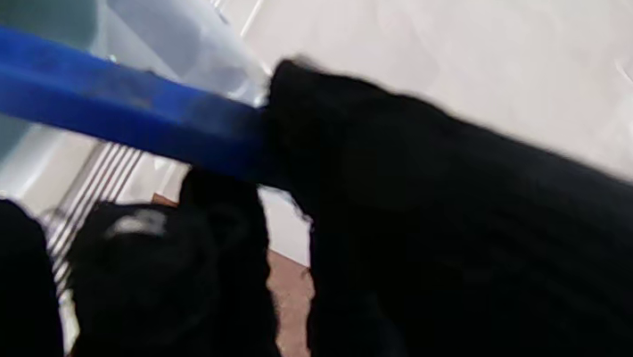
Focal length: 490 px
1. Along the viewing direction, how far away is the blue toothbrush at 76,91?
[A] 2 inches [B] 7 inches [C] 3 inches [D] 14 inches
[C] 3 inches
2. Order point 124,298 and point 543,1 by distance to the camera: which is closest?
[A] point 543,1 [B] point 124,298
[B] point 124,298
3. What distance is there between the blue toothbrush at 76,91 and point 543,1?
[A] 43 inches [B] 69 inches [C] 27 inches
[C] 27 inches
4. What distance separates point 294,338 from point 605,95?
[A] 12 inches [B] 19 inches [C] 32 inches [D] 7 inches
[B] 19 inches
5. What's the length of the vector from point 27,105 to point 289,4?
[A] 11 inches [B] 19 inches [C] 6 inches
[B] 19 inches
